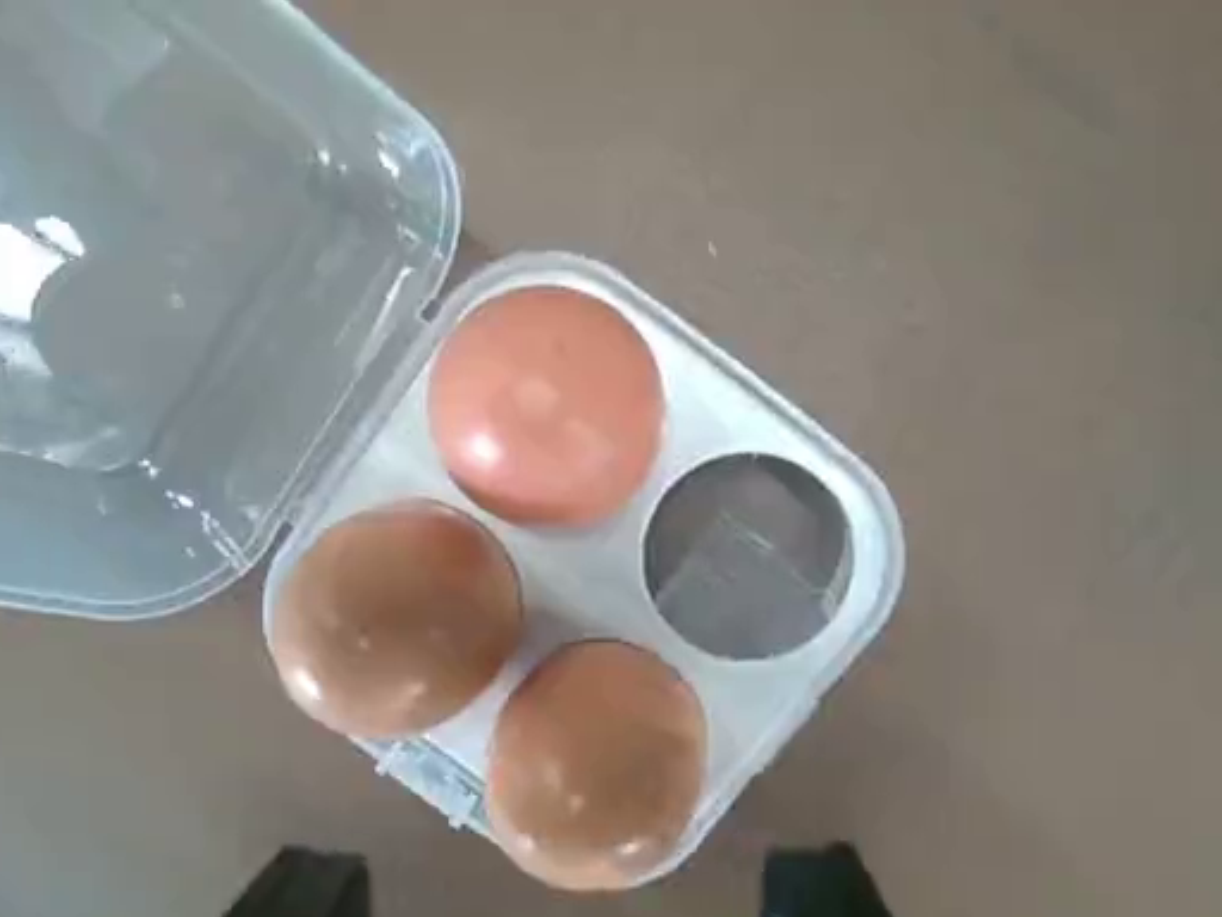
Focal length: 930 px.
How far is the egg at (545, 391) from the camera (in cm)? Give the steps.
Real size ≈ 4.0 cm
Opposite edges: (545, 287), (545, 524)
Apparent size = 524 − 287 = 237 px
Distance from the camera = focal length × real size / apparent size = 930 × 4.0 / 237 = 15.7 cm
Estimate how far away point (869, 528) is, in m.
0.176
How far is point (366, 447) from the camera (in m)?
0.177
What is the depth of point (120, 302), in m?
0.160
